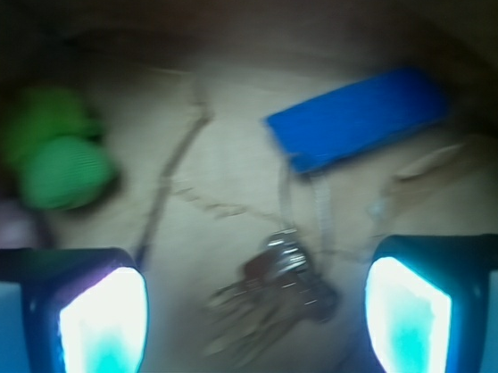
For an observer opposite the camera and looking at it, does the silver keys at (272,287) appear to the right of the fuzzy green plush toy?
=> no
Knock the silver keys at (272,287) into the fuzzy green plush toy: which way does the fuzzy green plush toy go on camera, right or left?
=> left
